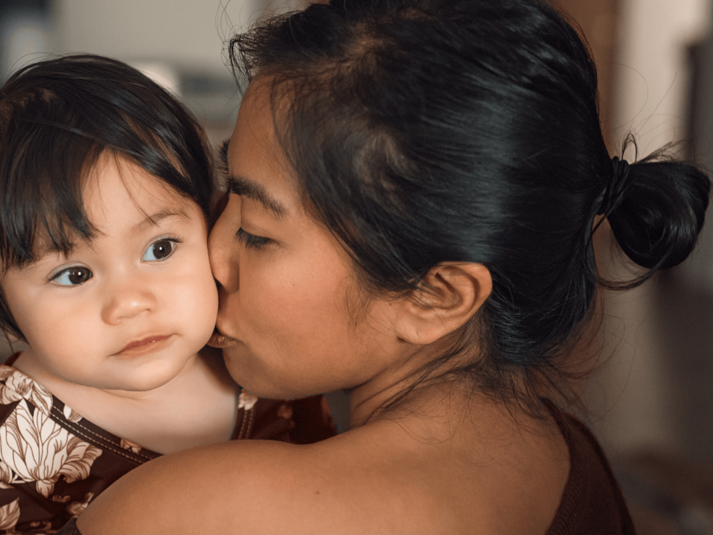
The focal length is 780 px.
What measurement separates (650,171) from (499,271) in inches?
9.1

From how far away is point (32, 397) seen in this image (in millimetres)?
834

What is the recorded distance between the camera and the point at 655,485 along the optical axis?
1984 millimetres

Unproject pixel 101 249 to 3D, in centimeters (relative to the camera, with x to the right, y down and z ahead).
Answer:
(-25, -2, 76)

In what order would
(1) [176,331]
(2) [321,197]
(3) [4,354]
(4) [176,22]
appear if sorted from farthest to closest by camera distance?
(4) [176,22] → (3) [4,354] → (1) [176,331] → (2) [321,197]

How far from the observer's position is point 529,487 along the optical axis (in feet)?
2.37

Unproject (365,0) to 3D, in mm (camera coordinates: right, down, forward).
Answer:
(8, -243, 711)

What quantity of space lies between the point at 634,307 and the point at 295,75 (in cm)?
392

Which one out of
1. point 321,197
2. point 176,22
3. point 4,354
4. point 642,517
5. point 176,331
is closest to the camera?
point 321,197

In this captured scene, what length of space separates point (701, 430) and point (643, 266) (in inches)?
68.6

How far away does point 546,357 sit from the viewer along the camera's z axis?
84 cm

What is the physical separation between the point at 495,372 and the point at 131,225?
392 mm

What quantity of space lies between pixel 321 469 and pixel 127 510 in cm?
15

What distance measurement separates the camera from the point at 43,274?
2.54 ft

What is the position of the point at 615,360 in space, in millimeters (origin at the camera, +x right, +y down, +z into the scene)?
(1056, 376, 3153)

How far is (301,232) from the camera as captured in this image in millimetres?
693

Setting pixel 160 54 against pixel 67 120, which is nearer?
pixel 67 120

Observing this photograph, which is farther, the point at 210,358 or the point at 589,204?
the point at 210,358

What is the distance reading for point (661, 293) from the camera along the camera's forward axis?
4671mm

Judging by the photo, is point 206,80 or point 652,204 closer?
point 652,204

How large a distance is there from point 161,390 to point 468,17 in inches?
21.2

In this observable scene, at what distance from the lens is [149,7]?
3835 millimetres

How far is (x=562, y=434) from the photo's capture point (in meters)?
0.85
